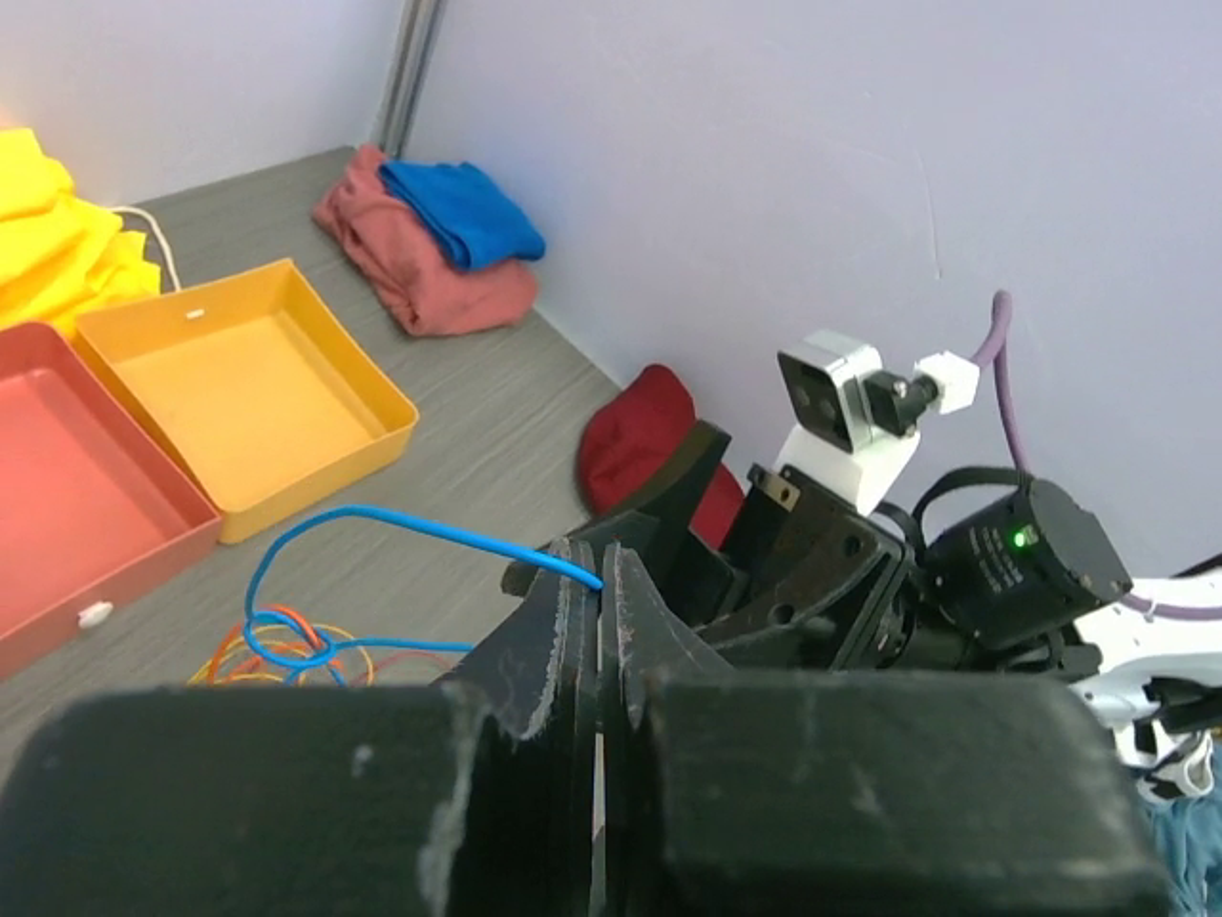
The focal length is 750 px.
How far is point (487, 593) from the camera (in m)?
0.65
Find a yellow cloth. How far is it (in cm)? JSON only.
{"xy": [69, 262], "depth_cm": 56.4}
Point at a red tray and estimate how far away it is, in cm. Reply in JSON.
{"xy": [104, 516], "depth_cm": 53.7}
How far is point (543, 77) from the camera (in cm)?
77.8
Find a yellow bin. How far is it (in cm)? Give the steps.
Pixel: (239, 371)
Opposite edges: (181, 291), (331, 491)
Size in pixels = sqrt((331 - 181)^2 + (491 - 291)^2) = 250 px
True size: about 20.6 cm
Depth = focal length * true size / size in pixels = 750 * 20.6 / 250 = 61.8 cm
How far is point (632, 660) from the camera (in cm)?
8.3
